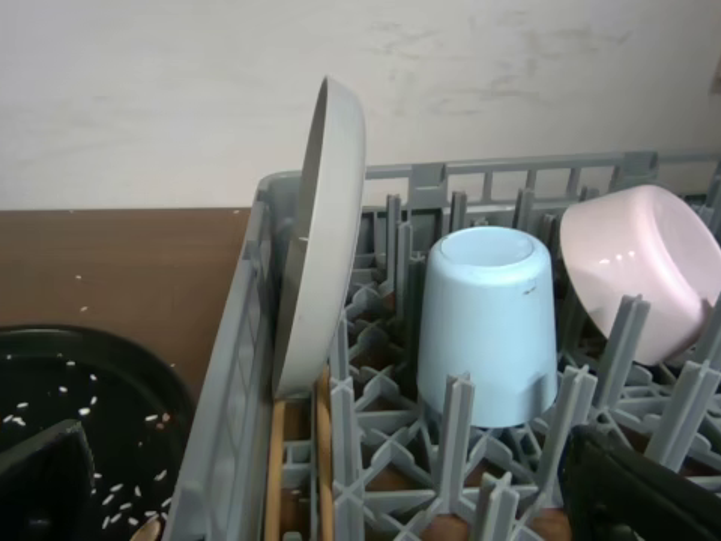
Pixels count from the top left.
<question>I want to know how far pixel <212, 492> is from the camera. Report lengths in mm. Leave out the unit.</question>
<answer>175</answer>
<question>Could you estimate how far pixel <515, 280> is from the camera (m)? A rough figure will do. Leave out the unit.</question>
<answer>0.23</answer>
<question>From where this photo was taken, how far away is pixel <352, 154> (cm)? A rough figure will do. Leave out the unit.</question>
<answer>21</answer>
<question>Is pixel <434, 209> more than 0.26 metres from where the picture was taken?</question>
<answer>Yep.</answer>
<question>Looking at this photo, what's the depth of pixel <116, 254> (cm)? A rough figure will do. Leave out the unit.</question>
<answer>53</answer>
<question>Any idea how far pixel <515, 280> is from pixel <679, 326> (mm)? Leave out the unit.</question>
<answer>137</answer>
